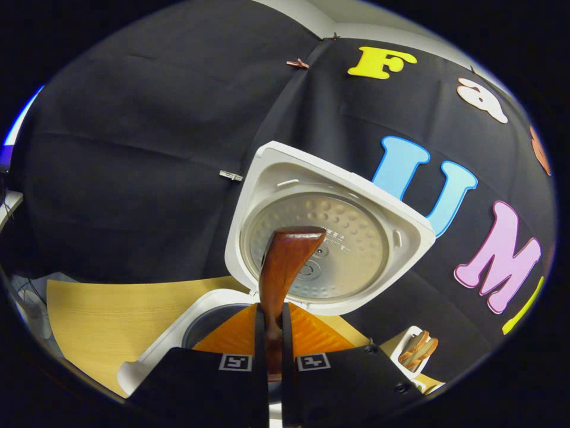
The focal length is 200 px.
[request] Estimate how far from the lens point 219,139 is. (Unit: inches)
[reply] About 28.1 in
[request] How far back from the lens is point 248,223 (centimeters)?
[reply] About 24.0 cm
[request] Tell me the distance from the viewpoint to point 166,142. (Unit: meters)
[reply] About 0.689 m
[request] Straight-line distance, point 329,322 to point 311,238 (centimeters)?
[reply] About 53.9 cm
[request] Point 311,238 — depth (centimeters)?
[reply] About 9.8 cm
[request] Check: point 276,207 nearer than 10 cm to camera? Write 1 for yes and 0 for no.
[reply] 0
